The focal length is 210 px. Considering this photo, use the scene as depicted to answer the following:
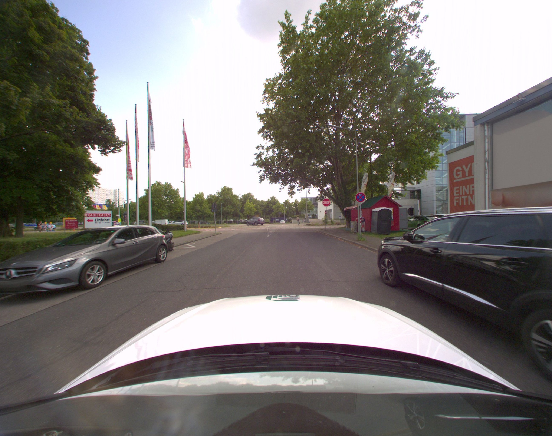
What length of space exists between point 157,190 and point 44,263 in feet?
250

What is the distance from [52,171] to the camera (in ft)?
48.5

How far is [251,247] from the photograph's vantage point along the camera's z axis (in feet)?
34.8

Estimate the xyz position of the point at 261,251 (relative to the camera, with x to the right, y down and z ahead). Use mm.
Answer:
(-832, 1536, 9192)

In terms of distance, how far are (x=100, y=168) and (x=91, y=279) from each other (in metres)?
15.3

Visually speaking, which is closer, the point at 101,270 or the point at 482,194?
the point at 101,270

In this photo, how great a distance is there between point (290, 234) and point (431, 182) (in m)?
54.8

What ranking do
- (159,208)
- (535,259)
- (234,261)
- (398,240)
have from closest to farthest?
(535,259), (398,240), (234,261), (159,208)

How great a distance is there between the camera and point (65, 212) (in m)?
19.4

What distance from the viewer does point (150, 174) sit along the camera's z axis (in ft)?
52.7

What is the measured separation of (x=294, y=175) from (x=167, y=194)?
66.1 m

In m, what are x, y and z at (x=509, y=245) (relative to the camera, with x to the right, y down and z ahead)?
(2.58, 0.32, 2.33)

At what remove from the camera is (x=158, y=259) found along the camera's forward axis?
7.46 meters

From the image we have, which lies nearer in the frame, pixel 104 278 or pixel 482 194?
pixel 104 278

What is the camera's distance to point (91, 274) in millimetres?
4862

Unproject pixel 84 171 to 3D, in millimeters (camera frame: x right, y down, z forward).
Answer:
(-14089, -3232, 14928)

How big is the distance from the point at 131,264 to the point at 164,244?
1.84 meters

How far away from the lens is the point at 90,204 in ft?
64.3

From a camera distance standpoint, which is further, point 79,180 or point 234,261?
point 79,180

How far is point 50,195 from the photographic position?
1768 cm

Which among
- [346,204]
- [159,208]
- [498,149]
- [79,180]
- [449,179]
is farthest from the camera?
[159,208]

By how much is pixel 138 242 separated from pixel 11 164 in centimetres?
1933

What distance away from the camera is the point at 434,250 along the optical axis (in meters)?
3.34
